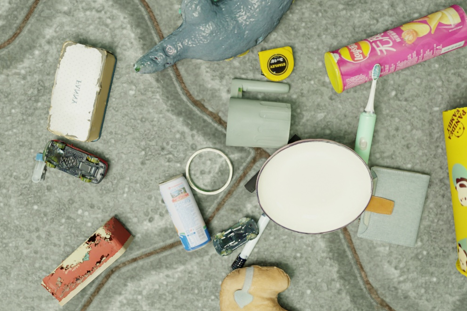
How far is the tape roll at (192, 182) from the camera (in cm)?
78.6
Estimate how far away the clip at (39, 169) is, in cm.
81.9
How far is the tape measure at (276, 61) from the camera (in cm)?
74.0
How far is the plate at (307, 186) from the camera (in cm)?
73.5
